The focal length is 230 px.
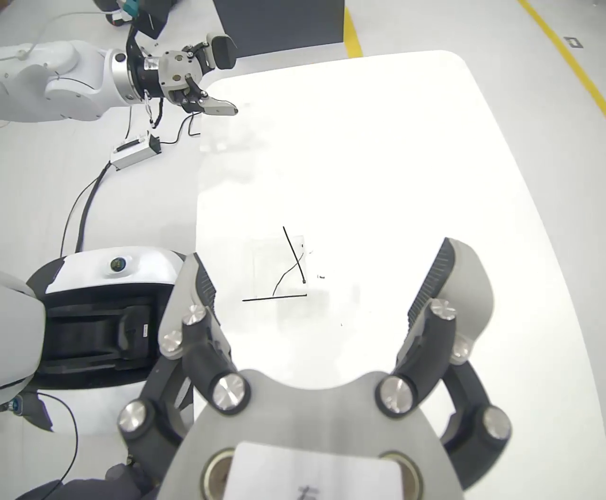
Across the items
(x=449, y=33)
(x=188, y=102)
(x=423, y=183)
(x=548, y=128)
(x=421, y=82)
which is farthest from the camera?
(x=449, y=33)

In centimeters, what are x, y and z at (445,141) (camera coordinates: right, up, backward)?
(25.5, 18.8, -42.1)

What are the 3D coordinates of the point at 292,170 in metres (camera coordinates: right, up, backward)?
(-0.031, 0.132, -0.424)

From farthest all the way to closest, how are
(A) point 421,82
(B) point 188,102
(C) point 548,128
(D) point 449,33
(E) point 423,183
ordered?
(D) point 449,33, (C) point 548,128, (A) point 421,82, (E) point 423,183, (B) point 188,102

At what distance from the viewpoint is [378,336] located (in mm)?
330

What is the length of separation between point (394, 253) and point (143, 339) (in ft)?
2.938

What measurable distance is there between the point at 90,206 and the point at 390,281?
1.674 meters

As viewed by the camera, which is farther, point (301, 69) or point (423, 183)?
point (301, 69)

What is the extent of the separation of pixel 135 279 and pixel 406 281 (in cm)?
82.5

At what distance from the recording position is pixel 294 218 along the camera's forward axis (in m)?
0.395

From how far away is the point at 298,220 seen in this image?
39.2cm

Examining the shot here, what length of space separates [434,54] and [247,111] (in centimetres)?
44.1

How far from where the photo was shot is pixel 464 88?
45.5 cm

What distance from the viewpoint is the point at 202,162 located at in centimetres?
44.3

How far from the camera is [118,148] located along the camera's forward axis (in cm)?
129.0

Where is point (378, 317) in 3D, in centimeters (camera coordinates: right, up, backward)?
(10.3, -11.5, -33.8)

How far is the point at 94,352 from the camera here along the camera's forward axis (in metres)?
0.669

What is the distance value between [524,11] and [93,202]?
334.9cm

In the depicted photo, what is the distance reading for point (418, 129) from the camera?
434mm

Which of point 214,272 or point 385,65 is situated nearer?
point 214,272

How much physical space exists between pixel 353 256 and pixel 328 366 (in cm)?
16.9

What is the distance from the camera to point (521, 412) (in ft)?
0.943

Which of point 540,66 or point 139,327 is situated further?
point 540,66
